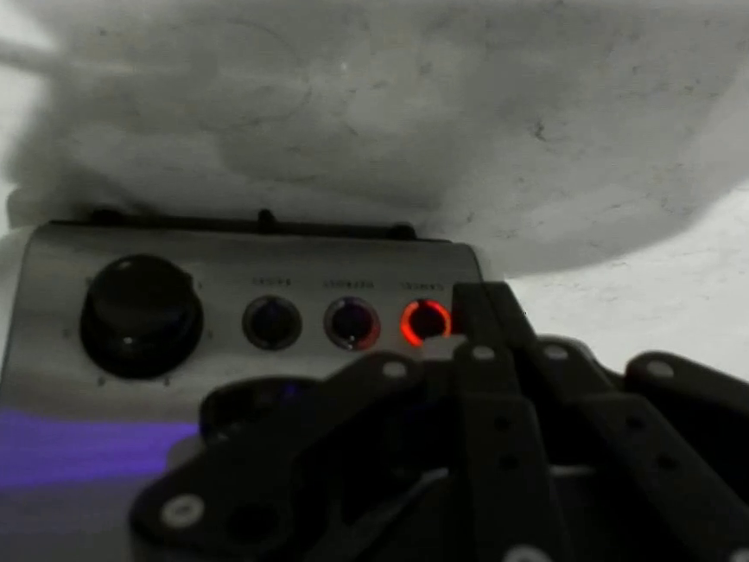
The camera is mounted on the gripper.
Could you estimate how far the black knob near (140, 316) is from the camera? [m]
About 0.155 metres.
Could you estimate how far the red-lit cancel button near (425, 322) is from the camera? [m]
About 0.191 metres.
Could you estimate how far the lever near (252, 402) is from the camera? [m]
About 0.156 metres.
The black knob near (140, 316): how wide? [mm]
About 30 millimetres.
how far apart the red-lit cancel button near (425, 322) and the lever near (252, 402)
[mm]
About 60 millimetres.
